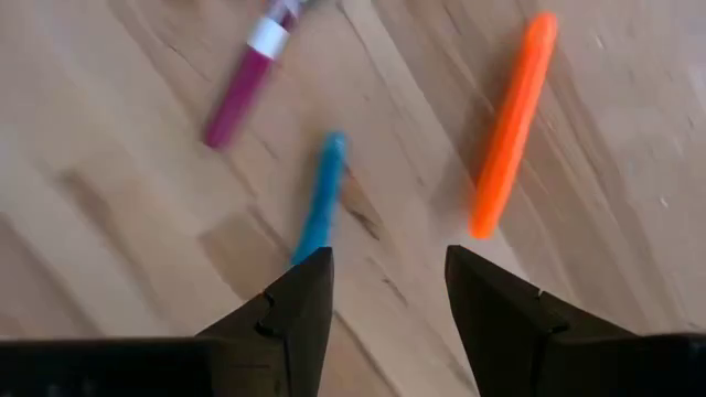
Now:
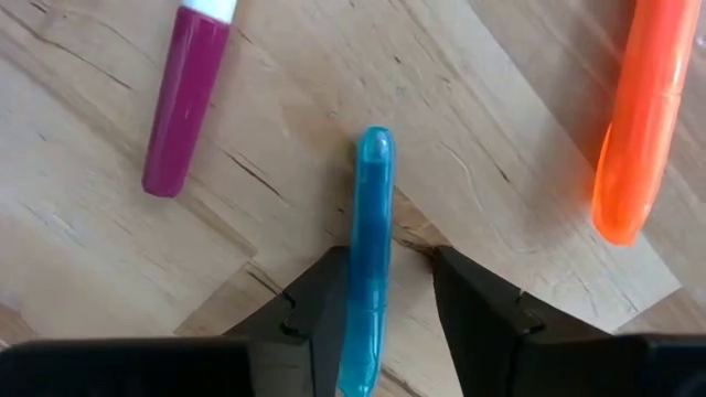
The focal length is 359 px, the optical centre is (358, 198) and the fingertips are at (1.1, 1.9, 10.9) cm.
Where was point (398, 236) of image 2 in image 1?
[348, 206]
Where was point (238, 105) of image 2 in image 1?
[268, 105]
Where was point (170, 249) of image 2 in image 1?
[207, 183]
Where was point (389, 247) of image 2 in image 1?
[334, 207]
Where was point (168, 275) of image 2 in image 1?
[203, 198]
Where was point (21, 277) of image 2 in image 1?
[119, 181]
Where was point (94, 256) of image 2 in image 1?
[163, 177]
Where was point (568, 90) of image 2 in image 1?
[466, 138]
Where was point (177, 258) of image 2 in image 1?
[210, 189]
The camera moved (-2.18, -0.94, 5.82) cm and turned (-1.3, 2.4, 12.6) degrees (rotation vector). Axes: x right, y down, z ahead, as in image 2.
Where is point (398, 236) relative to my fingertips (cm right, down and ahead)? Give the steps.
Match in image 1: (348, 206)
Lens distortion: small
Corrected for the turn = (348, 206) rotated by (1.3, -2.4, -12.6) degrees = (334, 202)
Parallax in x = 334 - 398 = -64 px
Pixels from centre = 334 - 358 = -24 px
Depth = (focal length * move right - pixels from centre * move ahead) / parallax = (359 * (-2.18) - (-24) * 5.82) / (-64) = (-782.62 - (-139.68)) / (-64) = -642.94 / (-64) = 10.0 cm
Right of the camera = (x - centre x) * depth / focal length = (398 - 358) * 10.0 / 359 = 1.1 cm
Down from the camera = (y - centre y) * depth / focal length = (236 - 198) * 10.0 / 359 = 1.1 cm
From the fingertips = (right, down, depth) - fingertips = (1.1, 1.1, 10.0) - (1.1, 1.9, 10.9) = (0.0, -0.8, -0.9) cm
Would the fingertips close on that exact spot? maybe
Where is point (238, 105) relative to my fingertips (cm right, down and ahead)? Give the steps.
Match in image 1: (268, 105)
Lens distortion: small
Corrected for the turn = (268, 105) rotated by (1.3, -2.4, -12.6) degrees = (232, 119)
Parallax in y = 119 - 105 = 14 px
Pixels from centre = 119 - 198 = -79 px
Depth = (focal length * move down - pixels from centre * move ahead) / parallax = (359 * (-0.94) - (-79) * 5.82) / 14 = (-337.46 - (-459.78)) / 14 = 122.32 / 14 = 8.7 cm
Right of the camera = (x - centre x) * depth / focal length = (238 - 358) * 8.7 / 359 = -2.9 cm
Down from the camera = (y - centre y) * depth / focal length = (105 - 198) * 8.7 / 359 = -2.3 cm
From the fingertips = (right, down, depth) - fingertips = (-2.9, -2.3, 8.7) - (1.1, 1.9, 10.9) = (-4.0, -4.2, -2.2) cm
Would the fingertips close on that exact spot? no
